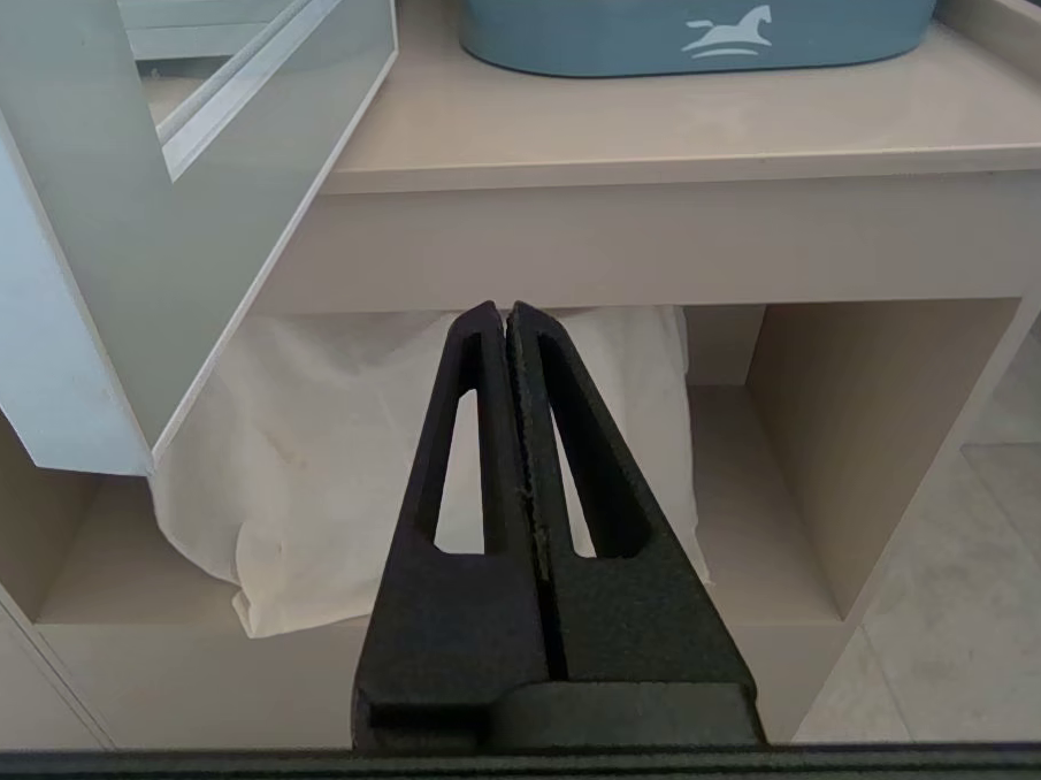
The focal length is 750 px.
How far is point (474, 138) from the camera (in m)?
0.43
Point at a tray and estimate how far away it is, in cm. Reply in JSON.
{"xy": [693, 4], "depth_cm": 46.0}
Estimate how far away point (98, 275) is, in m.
0.18
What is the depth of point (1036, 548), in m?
1.19
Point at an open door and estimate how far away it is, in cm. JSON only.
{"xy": [50, 182], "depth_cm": 16.2}
